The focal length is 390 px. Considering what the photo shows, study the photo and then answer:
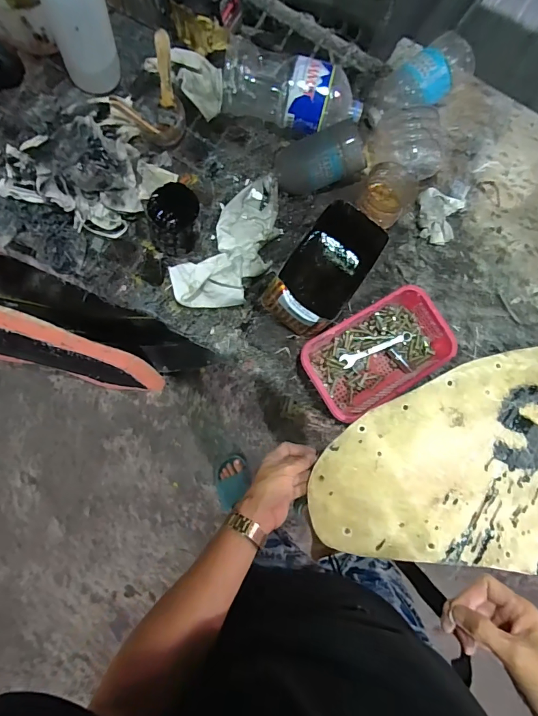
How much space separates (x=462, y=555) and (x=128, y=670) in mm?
399

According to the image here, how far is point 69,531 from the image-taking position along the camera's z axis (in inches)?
50.07

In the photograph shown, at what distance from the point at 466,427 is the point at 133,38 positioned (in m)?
0.80

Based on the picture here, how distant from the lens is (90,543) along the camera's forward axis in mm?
1263

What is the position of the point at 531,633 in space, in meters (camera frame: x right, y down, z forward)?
(0.235, 0.247, 0.352)

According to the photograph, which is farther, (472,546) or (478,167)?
(478,167)

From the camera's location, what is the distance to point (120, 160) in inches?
24.06

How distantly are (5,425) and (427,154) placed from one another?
1.53m

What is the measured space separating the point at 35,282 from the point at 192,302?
1025 mm

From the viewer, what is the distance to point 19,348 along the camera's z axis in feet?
3.48

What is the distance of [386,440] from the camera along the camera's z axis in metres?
0.52

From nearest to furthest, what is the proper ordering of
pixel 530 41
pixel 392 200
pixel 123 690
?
pixel 123 690, pixel 392 200, pixel 530 41

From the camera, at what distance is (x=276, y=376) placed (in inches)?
24.24

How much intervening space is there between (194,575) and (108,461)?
1.07 meters

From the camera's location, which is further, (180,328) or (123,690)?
(180,328)

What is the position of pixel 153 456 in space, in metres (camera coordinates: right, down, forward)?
(-0.389, 0.334, 1.328)

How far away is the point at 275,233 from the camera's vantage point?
0.66 meters

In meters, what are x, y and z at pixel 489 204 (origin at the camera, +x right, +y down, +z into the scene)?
(0.393, -0.273, 0.699)

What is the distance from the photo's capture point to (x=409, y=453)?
515 millimetres

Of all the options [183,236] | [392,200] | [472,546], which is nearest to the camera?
[472,546]

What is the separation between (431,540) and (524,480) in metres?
0.15

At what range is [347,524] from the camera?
51.5cm
